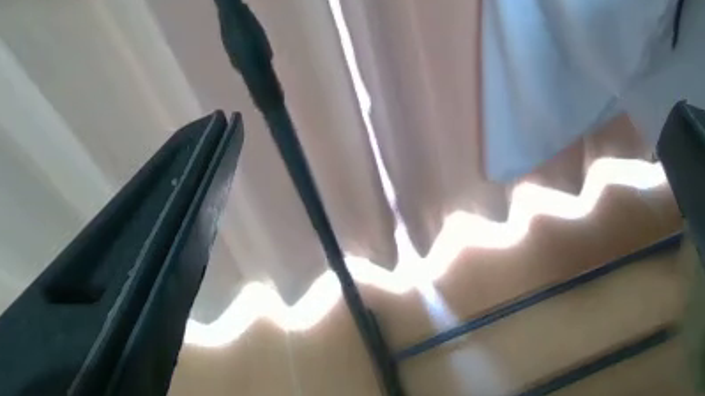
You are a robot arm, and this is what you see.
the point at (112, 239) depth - 10.3 centimeters
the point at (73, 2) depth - 71.7 centimeters
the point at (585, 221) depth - 117.0 centimeters
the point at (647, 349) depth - 99.9 centimeters
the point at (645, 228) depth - 112.6 centimeters
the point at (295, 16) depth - 76.8 centimeters
